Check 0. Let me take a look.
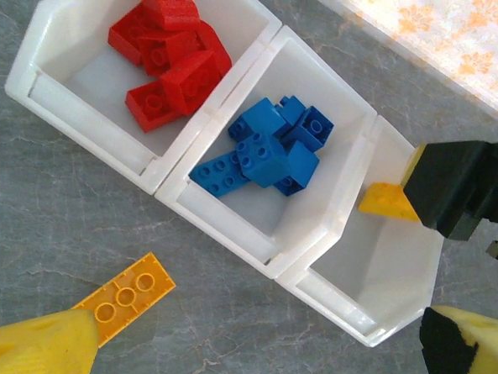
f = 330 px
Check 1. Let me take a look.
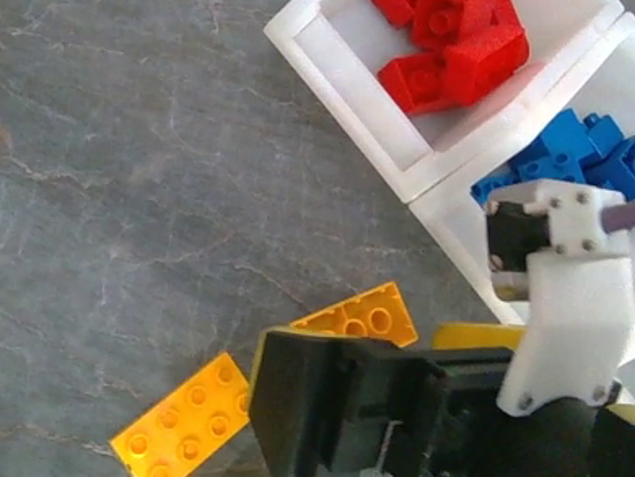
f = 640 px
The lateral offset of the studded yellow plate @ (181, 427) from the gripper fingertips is 3.8 centimetres to the left.
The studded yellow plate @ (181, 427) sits 27.6 centimetres from the camera.
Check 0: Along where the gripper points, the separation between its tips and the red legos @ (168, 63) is 22.7 centimetres.
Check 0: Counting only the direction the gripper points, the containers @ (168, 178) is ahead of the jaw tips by 15.4 centimetres.
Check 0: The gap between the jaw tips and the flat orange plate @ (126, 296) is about 16.6 centimetres.
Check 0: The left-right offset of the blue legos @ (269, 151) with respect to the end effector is 1.0 centimetres to the right.
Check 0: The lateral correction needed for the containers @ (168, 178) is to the left.
